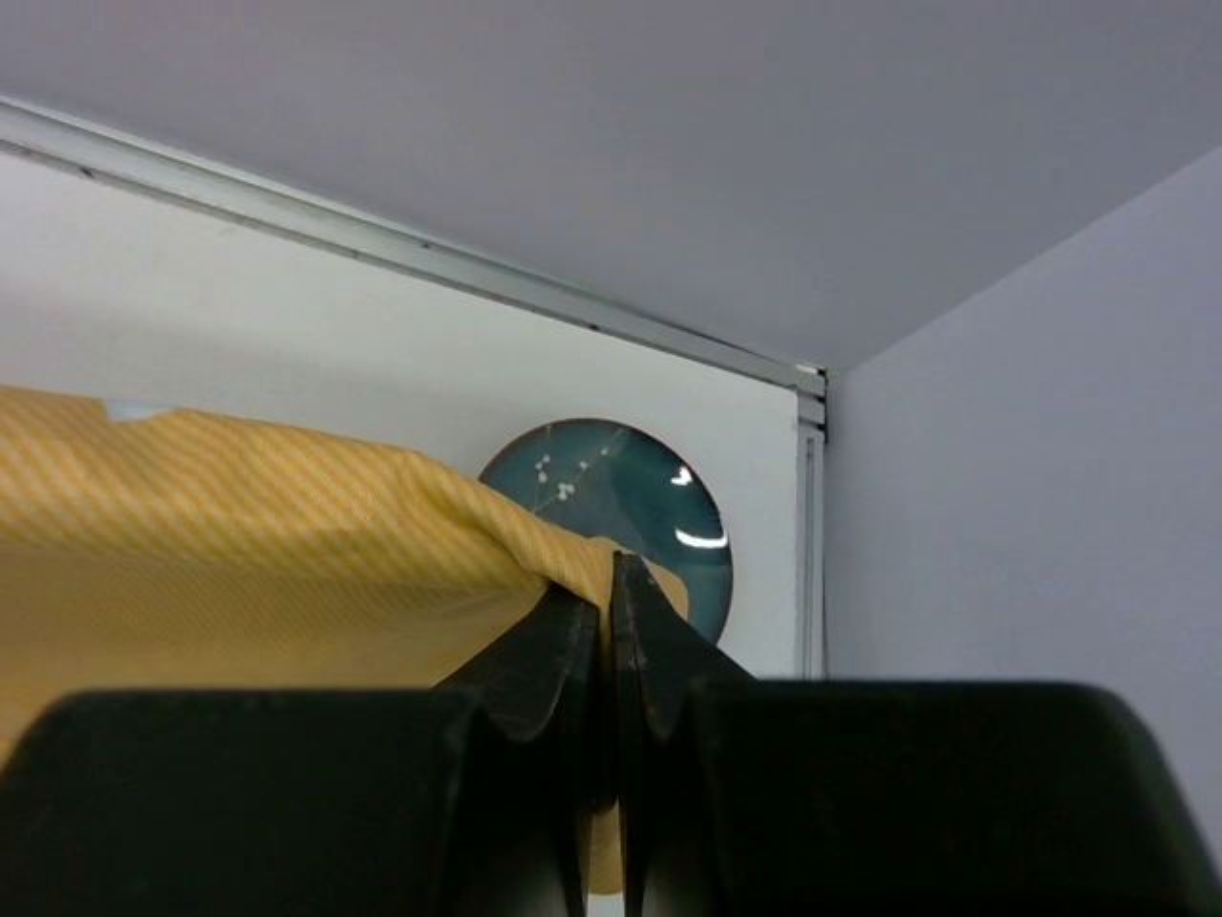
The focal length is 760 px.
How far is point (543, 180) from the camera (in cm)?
53.6
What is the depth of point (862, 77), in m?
0.426
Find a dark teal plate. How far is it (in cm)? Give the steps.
Location: (629, 507)
Edge pixels: (529, 432), (732, 575)
Apparent size = √((732 - 529)² + (575 - 432)²) = 248 px
True size ≈ 19.3 cm
Depth = focal length · true size / apparent size = 760 · 19.3 / 248 = 59.1 cm
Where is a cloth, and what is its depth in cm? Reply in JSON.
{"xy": [249, 533], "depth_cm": 14.6}
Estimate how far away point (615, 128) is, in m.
0.484
